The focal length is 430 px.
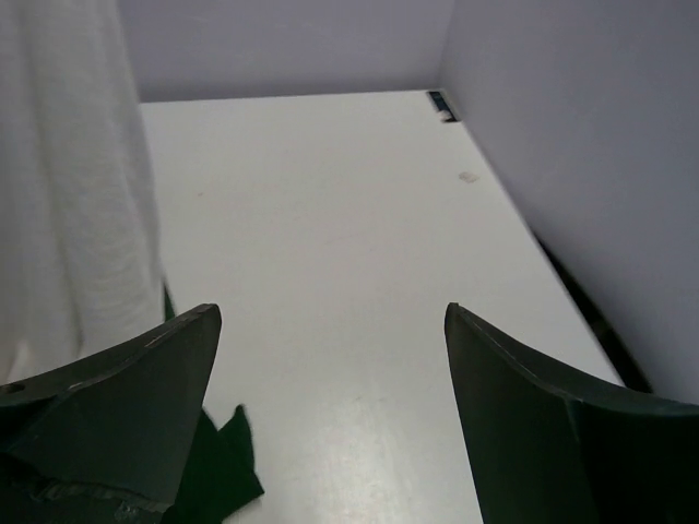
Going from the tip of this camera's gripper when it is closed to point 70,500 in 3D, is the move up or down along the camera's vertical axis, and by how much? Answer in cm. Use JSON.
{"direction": "down", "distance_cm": 2.3}

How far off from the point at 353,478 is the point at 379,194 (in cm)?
42.1

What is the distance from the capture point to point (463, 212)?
0.682 m

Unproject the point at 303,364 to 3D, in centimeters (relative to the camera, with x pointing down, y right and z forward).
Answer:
(11.2, -5.5, 50.2)

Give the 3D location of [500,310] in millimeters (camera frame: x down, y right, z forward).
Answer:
(57, 203, 575)

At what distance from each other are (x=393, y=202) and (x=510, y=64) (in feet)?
0.977

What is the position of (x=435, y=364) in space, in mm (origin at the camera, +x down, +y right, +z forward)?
(116, 104, 519)

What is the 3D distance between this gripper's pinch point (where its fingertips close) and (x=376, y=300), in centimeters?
41.8

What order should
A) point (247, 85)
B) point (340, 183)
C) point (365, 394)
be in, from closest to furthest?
point (365, 394)
point (340, 183)
point (247, 85)

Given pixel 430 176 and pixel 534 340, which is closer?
pixel 534 340

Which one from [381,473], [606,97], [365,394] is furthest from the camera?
[606,97]

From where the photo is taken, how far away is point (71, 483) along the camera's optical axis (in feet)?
0.234

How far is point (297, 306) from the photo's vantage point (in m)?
0.549

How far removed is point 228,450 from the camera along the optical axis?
0.437 metres

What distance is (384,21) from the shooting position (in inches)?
31.08

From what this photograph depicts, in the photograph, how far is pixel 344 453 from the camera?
1.463ft

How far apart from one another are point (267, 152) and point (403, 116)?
28.1 cm

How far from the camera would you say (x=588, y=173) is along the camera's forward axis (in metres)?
0.584

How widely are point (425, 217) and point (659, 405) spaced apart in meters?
0.612

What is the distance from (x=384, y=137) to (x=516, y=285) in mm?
361

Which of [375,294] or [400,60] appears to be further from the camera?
[400,60]

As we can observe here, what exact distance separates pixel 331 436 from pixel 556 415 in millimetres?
417

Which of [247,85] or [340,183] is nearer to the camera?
[340,183]

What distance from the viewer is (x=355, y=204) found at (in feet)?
2.194

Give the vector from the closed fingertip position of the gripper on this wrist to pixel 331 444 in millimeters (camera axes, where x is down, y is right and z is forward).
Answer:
(170, -13, 300)

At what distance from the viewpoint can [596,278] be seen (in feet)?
1.972

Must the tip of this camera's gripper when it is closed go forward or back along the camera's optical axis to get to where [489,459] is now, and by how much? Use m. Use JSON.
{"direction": "back", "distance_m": 0.044}
